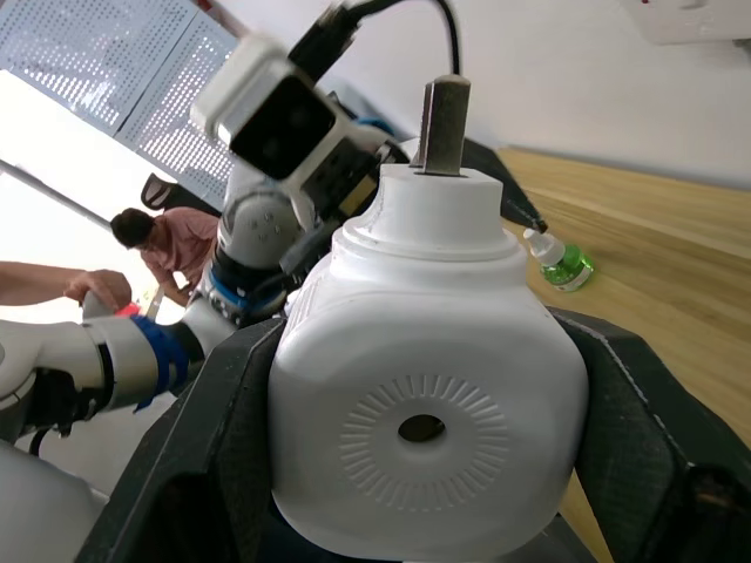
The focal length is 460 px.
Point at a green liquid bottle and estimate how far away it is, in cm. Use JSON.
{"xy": [567, 269], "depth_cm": 43.2}
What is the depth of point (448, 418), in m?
0.078
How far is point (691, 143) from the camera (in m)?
0.367
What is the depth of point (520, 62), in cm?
44.9
